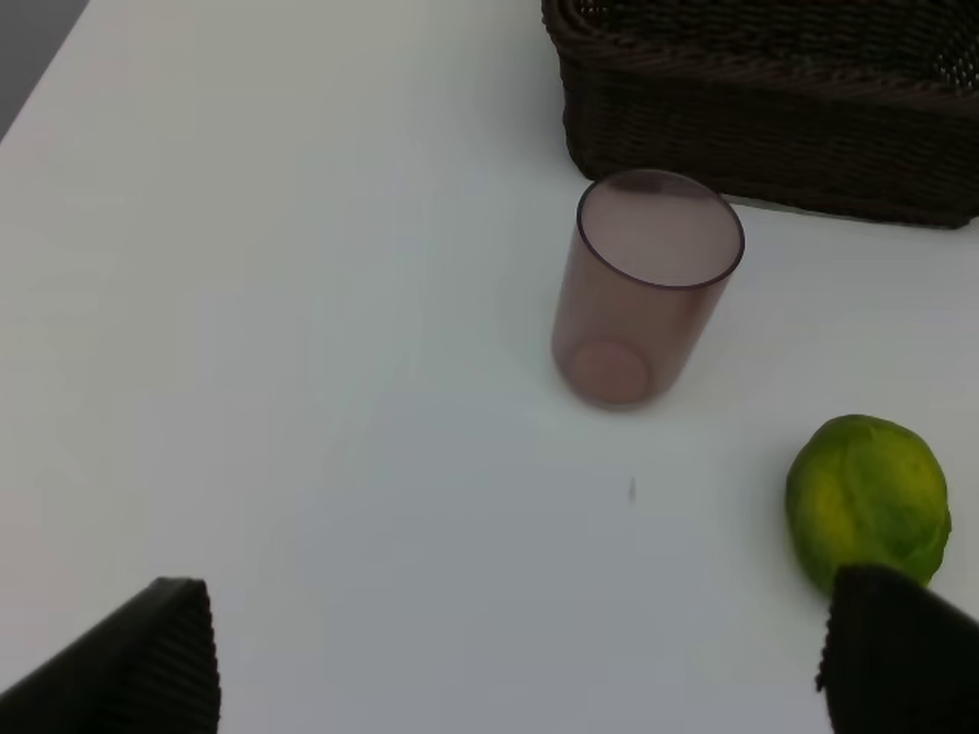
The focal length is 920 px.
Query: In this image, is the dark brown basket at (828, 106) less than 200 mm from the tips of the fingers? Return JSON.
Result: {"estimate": false}
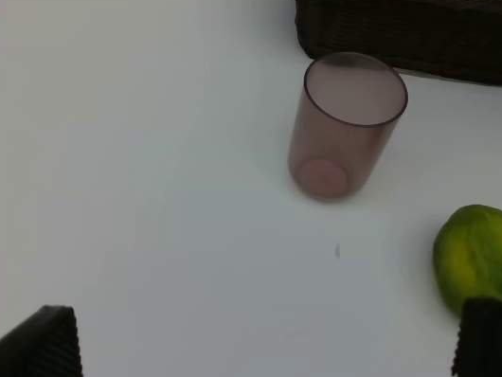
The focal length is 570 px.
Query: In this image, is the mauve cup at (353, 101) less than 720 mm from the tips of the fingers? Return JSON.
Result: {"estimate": true}
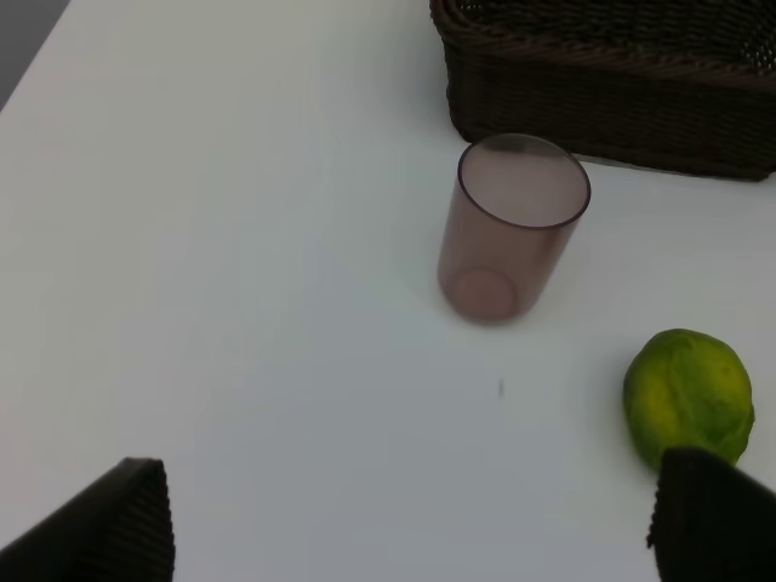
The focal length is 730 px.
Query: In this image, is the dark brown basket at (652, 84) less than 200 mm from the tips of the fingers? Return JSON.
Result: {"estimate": false}
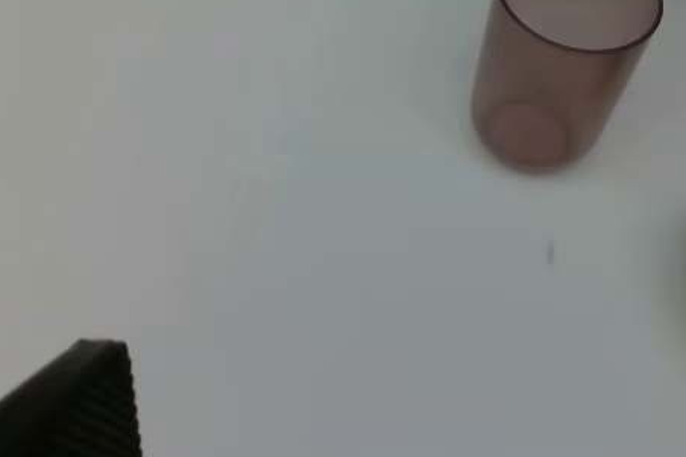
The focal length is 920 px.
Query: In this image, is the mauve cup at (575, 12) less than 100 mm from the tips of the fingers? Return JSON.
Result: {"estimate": false}
